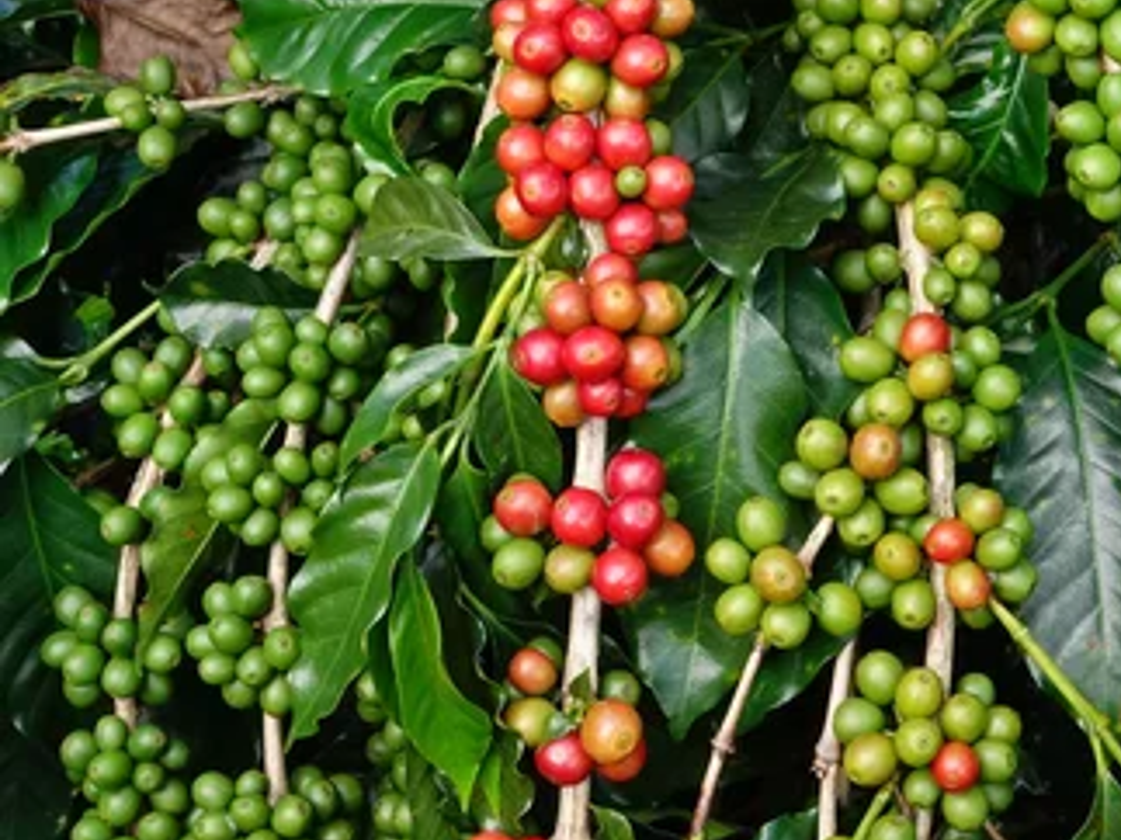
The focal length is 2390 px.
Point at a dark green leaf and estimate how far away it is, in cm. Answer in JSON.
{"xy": [1088, 511], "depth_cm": 66.3}
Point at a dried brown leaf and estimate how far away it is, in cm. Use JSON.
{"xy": [161, 26], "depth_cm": 79.6}
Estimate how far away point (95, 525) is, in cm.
76.3
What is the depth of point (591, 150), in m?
0.650
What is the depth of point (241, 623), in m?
0.696
